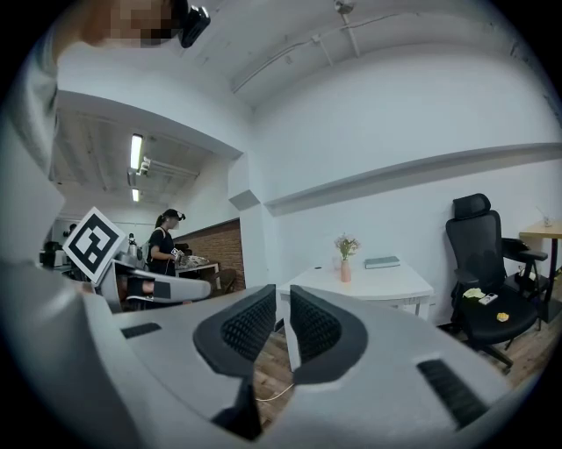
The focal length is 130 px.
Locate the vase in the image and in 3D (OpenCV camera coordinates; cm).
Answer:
[347,271], at (38.4, 29.6, 70.2)

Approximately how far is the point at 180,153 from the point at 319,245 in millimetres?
3668

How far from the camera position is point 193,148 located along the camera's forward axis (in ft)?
8.24

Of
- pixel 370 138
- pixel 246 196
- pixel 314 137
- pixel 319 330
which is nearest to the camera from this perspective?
pixel 319 330

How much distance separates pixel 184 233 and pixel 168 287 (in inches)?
162.43

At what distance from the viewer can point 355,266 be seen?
98.2cm

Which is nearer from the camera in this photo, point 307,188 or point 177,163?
point 307,188

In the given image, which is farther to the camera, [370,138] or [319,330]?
[370,138]

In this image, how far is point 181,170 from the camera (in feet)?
9.51

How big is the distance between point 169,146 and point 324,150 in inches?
135.43

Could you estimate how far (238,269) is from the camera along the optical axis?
1.97 metres

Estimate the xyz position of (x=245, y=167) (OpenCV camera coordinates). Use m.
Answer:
(-0.427, -0.626, 1.471)

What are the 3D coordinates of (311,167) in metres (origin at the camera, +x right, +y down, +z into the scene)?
(0.278, -0.499, 1.180)

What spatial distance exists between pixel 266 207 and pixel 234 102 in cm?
168.1

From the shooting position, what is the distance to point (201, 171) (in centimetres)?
290.1

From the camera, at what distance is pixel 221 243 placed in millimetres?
2295

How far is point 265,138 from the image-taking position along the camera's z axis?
1.58m

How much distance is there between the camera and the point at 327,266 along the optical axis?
1.15m
